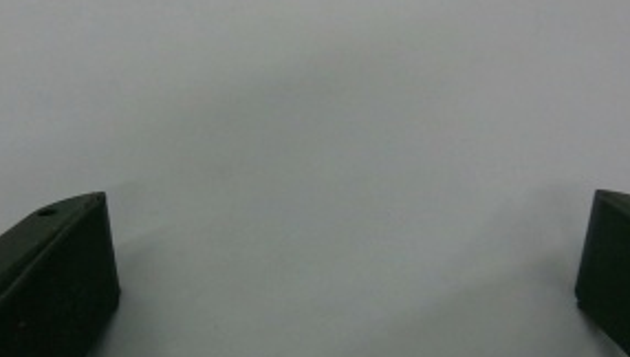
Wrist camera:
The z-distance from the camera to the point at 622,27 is 0.15 m.
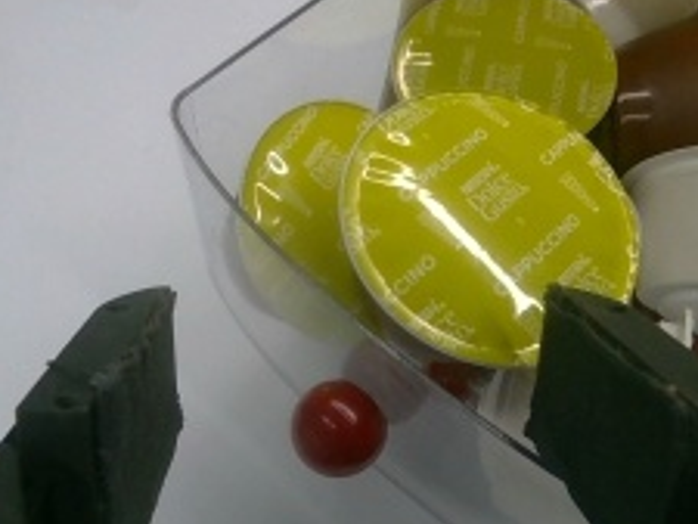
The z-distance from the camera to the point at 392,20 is 0.17 m.
